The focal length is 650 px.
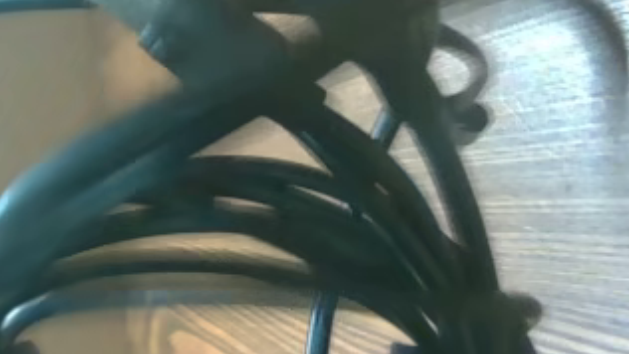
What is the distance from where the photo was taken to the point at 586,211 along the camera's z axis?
233mm

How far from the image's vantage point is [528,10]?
9.42 inches

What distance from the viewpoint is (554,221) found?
24.5 centimetres

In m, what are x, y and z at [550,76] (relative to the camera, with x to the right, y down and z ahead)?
(0.081, -0.036, 0.237)

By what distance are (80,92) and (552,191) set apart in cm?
71.3

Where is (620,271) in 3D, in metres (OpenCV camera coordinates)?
(0.097, 0.030, 0.226)

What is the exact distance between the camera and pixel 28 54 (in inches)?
31.40

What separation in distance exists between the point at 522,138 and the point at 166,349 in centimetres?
55.1

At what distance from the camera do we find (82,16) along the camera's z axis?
826 mm

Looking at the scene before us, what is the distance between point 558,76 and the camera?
0.766 feet

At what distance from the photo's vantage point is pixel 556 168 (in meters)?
0.240

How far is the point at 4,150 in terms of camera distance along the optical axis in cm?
78.3

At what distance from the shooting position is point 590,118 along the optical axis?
22.6 cm

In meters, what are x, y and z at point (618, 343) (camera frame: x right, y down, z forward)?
(0.098, 0.054, 0.230)

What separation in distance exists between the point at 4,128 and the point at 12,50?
0.103m
